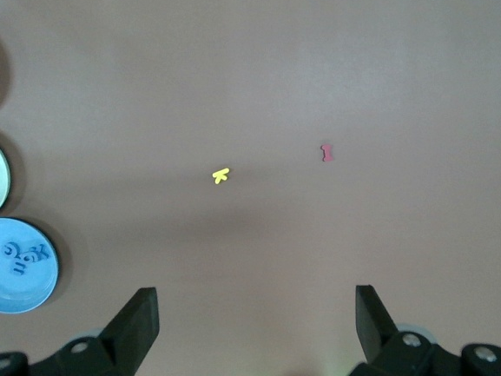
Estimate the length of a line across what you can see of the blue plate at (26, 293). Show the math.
Actual span ≈ 17.8 cm
Edge pixels: (29, 223), (29, 310)
Span in pixels = 310 - 223 = 87 px
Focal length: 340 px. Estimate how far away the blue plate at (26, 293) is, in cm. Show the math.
Distance from the camera = focal length * actual span / span in pixels = 340 * 17.8 / 87 = 69.6 cm
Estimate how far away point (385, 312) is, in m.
0.122
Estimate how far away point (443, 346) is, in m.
0.704
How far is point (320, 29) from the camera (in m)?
0.615
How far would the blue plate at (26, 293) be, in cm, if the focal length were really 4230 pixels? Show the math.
Distance from the camera = focal length * actual span / span in pixels = 4230 * 17.8 / 87 = 865.4 cm
